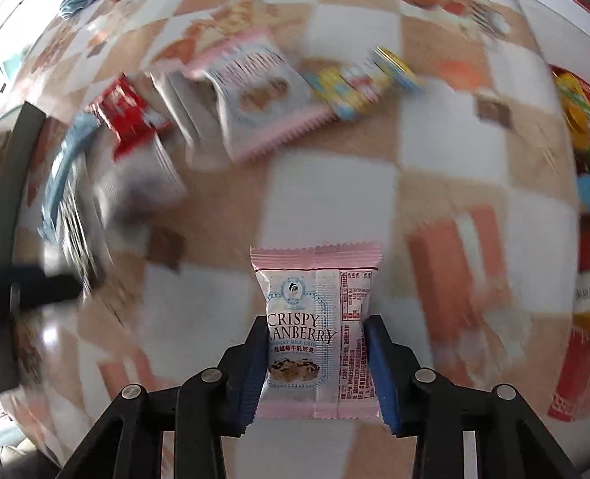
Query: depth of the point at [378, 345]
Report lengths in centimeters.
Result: Approximately 8.8 cm.
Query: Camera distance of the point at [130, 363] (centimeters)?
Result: Approximately 12.3 cm.
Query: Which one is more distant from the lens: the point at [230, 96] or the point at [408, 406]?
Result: The point at [230, 96].
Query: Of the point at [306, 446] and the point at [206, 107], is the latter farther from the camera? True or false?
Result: True.
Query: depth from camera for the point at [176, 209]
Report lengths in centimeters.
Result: Approximately 12.9 cm.
